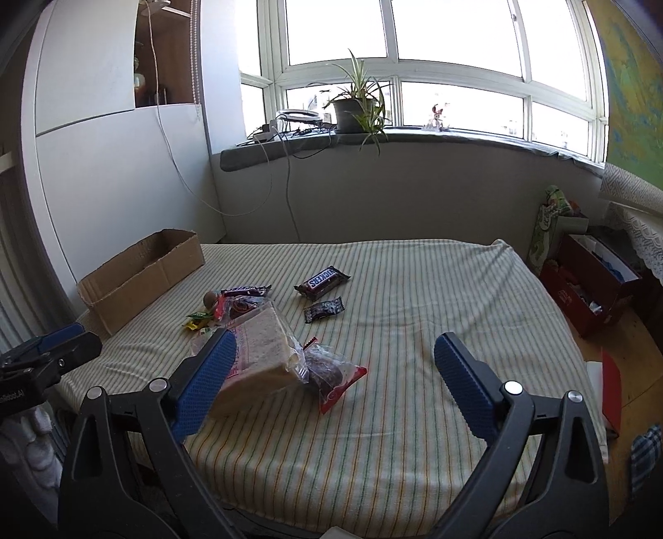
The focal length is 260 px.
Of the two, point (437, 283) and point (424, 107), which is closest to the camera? Looks like point (437, 283).
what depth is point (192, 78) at Estimated at 24.1 in.
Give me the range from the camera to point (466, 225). Roughly 30.0 in.
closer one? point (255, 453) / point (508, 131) The closer one is point (255, 453).
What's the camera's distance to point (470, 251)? Its depth is about 15.8 in.
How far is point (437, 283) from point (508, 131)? Roughly 60.3 in in a straight line.
